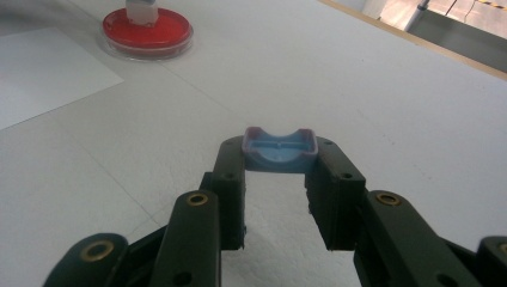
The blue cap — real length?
2.3 centimeters
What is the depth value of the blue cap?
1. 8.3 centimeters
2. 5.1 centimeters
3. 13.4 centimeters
1
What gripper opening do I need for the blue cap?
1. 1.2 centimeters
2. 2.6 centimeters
1
